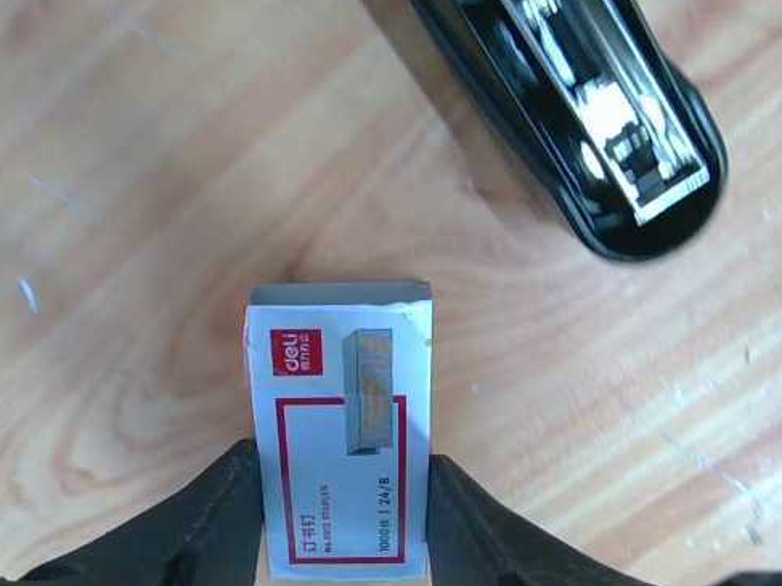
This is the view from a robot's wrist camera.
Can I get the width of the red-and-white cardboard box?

3.6 centimetres

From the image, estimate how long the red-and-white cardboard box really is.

6.8 centimetres

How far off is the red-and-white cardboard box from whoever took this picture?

12.5 centimetres

